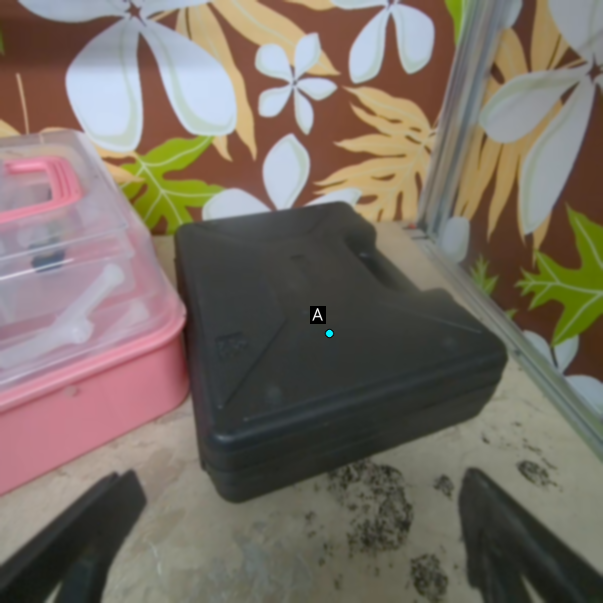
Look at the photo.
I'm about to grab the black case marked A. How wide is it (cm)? 18.5 centimetres.
